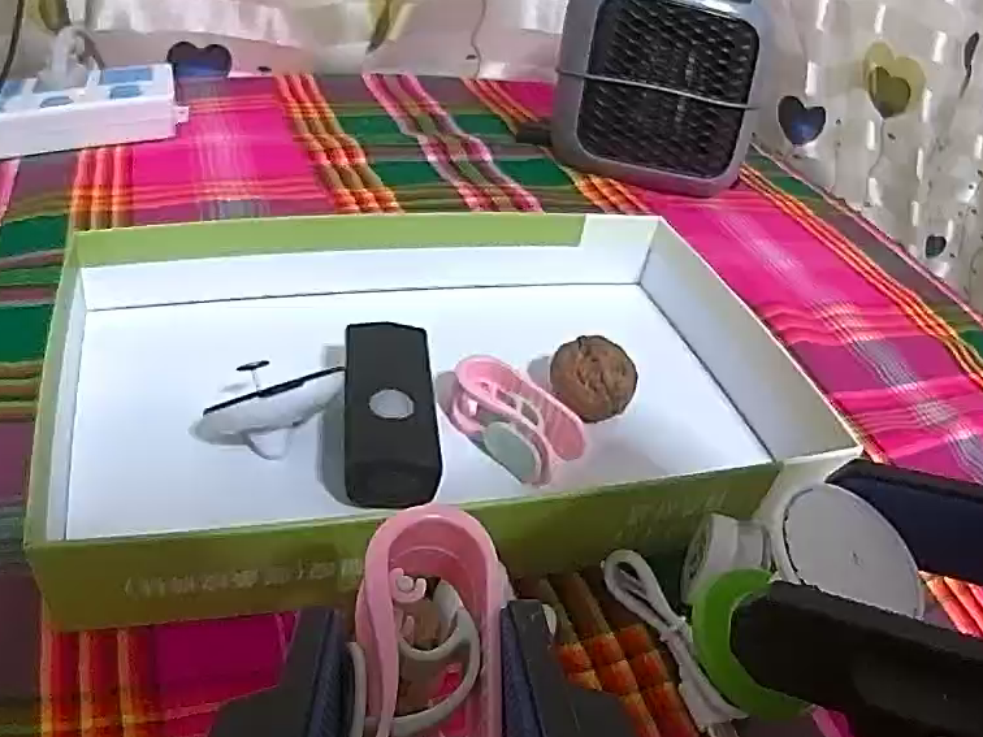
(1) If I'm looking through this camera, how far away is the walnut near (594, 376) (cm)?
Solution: 26 cm
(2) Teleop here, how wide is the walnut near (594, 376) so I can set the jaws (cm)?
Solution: 3 cm
